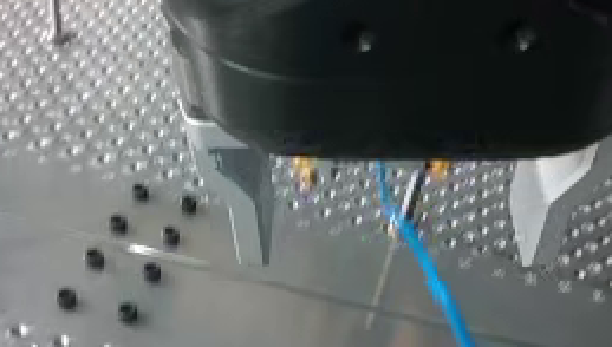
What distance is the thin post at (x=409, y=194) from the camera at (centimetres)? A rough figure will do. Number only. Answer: 44
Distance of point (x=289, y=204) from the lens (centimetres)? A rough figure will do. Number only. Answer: 44
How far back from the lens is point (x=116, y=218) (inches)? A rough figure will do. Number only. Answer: 16
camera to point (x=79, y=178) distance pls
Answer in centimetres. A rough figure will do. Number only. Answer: 43
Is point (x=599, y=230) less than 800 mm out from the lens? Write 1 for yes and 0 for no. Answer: 1
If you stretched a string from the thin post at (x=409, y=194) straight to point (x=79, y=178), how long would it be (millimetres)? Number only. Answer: 199
